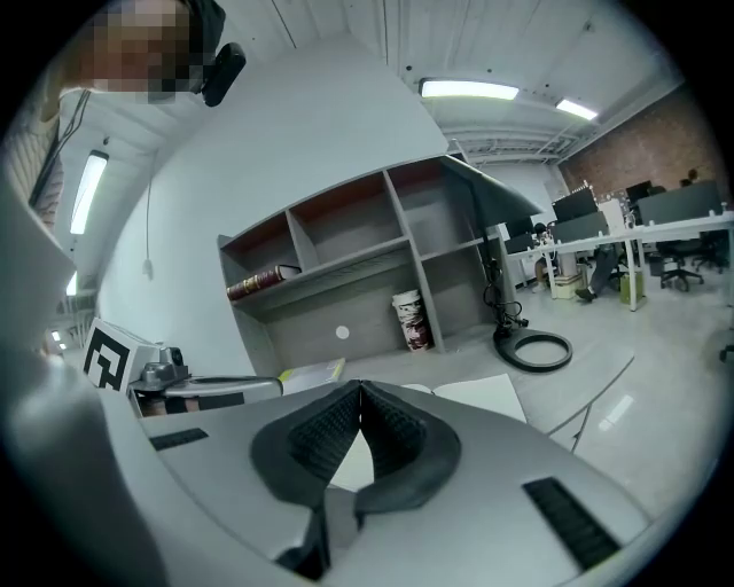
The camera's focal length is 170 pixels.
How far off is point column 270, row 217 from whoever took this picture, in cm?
46.1
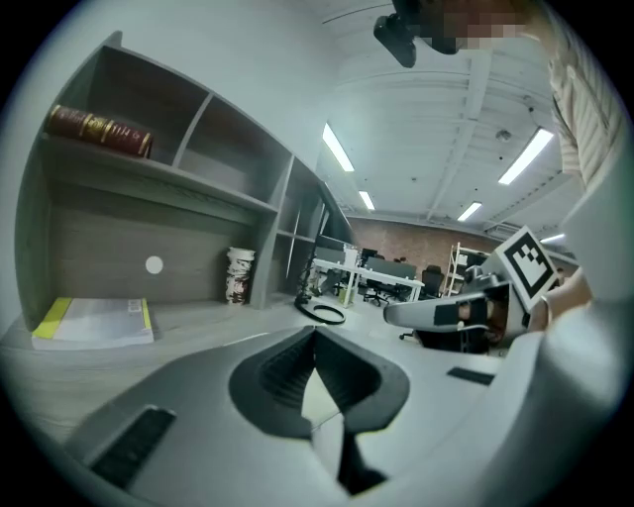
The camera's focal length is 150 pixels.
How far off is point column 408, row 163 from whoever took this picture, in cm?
222.6
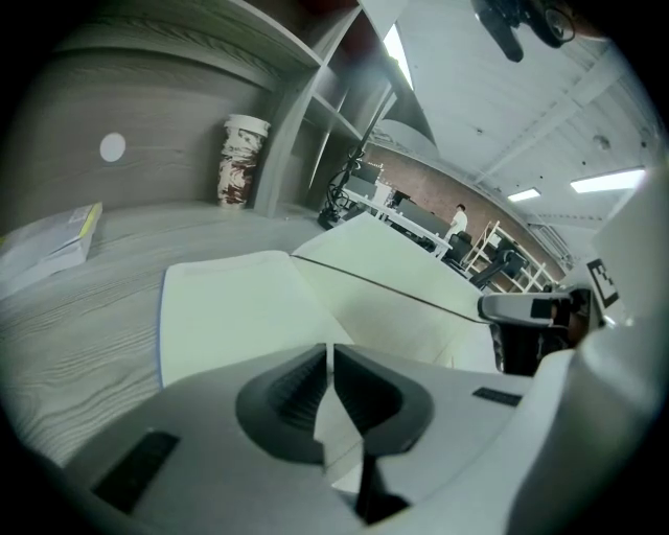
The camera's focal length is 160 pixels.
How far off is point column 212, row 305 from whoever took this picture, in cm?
11.3
